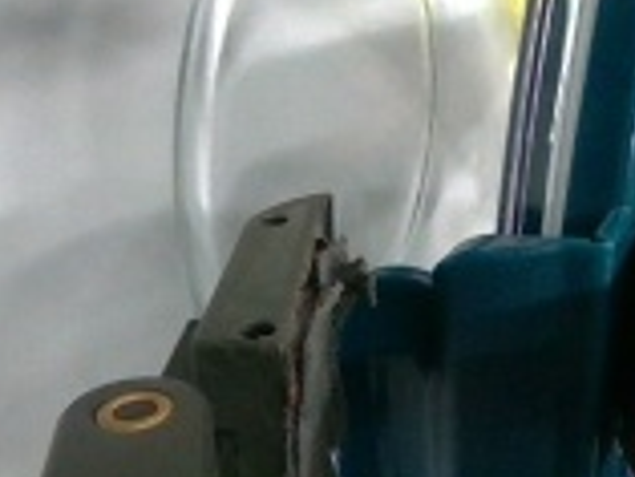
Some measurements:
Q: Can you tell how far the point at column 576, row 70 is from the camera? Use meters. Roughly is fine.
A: Approx. 0.10 m.
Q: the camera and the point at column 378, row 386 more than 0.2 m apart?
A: Nope.
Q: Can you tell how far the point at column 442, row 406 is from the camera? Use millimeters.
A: Approx. 100 mm.
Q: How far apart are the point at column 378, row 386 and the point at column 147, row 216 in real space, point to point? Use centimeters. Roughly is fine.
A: Approx. 10 cm.
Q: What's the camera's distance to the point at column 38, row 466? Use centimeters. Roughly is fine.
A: Approx. 16 cm.
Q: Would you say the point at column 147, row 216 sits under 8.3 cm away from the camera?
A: Nope.
